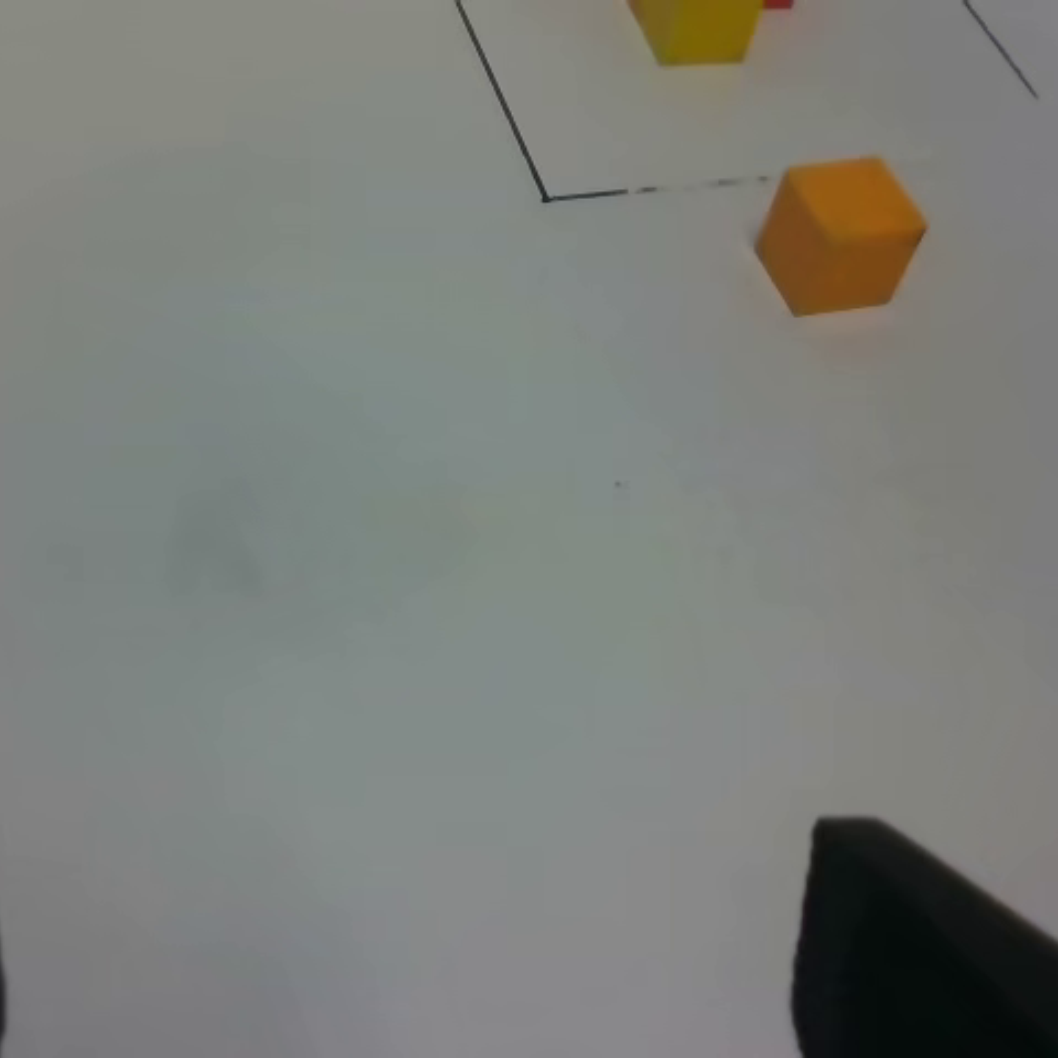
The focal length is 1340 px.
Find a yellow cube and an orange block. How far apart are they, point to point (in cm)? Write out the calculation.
Yellow cube: pixel (686, 31), depth ≈ 58.8 cm
Orange block: pixel (843, 230), depth ≈ 48.2 cm
Offset in the image plane ≈ 11.3 cm
Depth offset = 58.8 - 48.2 = 10.6 cm
Distance = √(offset in the image plane² + depth offset²) = √(11.3² + 10.6²) = 15.5 cm
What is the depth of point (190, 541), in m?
0.431
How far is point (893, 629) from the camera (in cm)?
42.6
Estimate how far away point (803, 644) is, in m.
0.421
